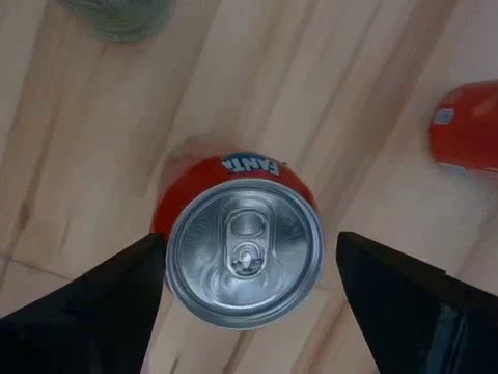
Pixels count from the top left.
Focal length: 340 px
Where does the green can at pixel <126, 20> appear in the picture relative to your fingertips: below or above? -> above
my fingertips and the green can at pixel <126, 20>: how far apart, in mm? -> 117 millimetres
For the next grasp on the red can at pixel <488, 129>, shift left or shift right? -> right
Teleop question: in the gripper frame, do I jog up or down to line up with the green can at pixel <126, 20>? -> up
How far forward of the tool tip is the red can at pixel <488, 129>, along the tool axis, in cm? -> 9.0 centimetres
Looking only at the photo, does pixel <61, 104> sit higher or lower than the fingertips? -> higher
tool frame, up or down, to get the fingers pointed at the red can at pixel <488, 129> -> up
